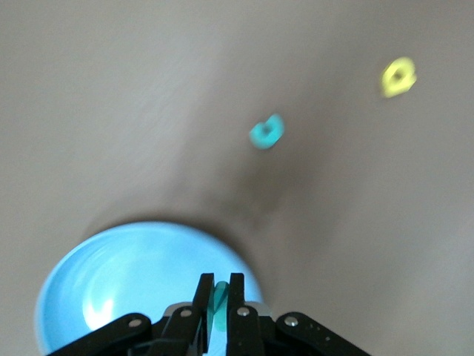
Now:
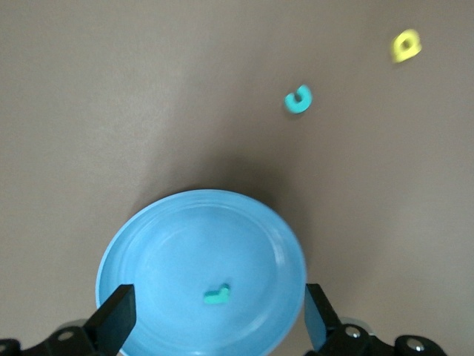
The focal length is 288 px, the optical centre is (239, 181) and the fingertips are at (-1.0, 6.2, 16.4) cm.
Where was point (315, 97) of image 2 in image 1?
[287, 129]
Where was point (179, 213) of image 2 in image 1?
[130, 243]
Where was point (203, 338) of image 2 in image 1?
out of view
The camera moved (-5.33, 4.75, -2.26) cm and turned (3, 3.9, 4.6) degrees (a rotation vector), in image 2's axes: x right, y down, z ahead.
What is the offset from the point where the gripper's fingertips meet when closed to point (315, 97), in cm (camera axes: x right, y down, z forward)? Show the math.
Same point in image 1: (287, 129)
Lens distortion: small
Without the rotation = (287, 129) rotated by (-3, -3.9, -4.6) degrees = (263, 142)
Parallax in x = 263 − 315 = -52 px
Pixels from centre = 263 − 239 = 24 px
Depth = (focal length × move right − pixels from centre × move ahead) / parallax = (288 × (-5.33) − 24 × (-2.26)) / (-52) = (-1535.04 − (-54.24)) / (-52) = -1480.8 / (-52) = 28.5 cm
Right of the camera = (x − centre x) × depth / focal length = (315 − 239) × 28.5 / 288 = 7.5 cm
Down from the camera = (y − centre y) × depth / focal length = (97 − 181) × 28.5 / 288 = -8.3 cm
From the fingertips = (right, down, depth) − fingertips = (7.5, -8.3, 28.5) − (-1.0, 6.2, 16.4) = (8.5, -14.5, 12.1) cm
Would closing now pinch that exact spot? no
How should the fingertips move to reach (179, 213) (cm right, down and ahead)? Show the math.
Same point in image 1: (130, 243)
Lens distortion: small
Without the rotation = (130, 243) rotated by (-3, -3.9, -4.6) degrees = (112, 271)
Parallax in x = 112 − 179 = -67 px
Pixels from centre = 112 − 239 = -127 px
Depth = (focal length × move right − pixels from centre × move ahead) / parallax = (288 × (-5.33) − (-127) × (-2.26)) / (-67) = (-1535.04 − 287.02) / (-67) = -1822.06 / (-67) = 27.2 cm
Right of the camera = (x − centre x) × depth / focal length = (179 − 239) × 27.2 / 288 = -5.7 cm
Down from the camera = (y − centre y) × depth / focal length = (213 − 181) × 27.2 / 288 = 3.0 cm
From the fingertips = (right, down, depth) − fingertips = (-5.7, 3.0, 27.2) − (-1.0, 6.2, 16.4) = (-4.7, -3.2, 10.8) cm
Would closing now pinch that exact spot? no
